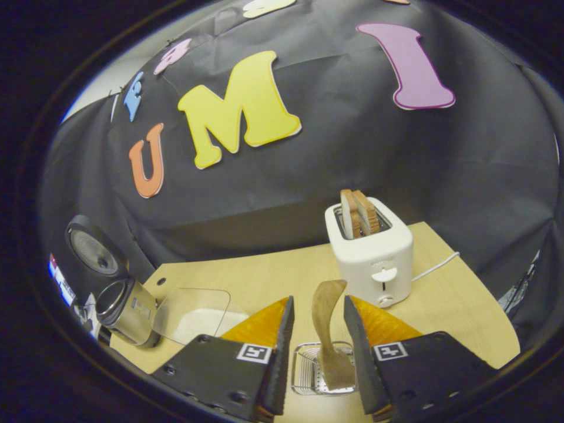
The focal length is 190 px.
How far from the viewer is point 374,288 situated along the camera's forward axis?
243 millimetres

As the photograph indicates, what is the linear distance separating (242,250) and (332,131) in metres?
0.460

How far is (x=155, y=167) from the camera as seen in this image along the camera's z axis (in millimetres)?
564

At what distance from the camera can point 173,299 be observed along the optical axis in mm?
462

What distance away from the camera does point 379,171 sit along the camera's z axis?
39.9 cm

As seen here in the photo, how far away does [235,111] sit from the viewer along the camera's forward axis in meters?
0.402

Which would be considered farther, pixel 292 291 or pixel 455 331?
pixel 292 291

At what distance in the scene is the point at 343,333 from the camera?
0.840ft

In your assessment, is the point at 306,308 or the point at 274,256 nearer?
the point at 306,308

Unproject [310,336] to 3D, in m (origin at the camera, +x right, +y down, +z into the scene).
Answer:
(0.040, 0.246, 0.268)

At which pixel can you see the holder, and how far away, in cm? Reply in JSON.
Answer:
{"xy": [305, 371], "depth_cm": 19.6}

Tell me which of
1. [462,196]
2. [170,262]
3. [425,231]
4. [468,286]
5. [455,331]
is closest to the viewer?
[455,331]

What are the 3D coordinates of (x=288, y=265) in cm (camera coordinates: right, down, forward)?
(1.6, 16.3, 50.1)

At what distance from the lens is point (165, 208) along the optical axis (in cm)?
61.7

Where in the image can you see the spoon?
(326, 329)

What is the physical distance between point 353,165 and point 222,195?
13.43 inches

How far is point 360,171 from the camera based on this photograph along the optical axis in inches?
16.06

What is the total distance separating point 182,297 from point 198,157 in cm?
45.5

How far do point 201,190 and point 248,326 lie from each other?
19.90 inches
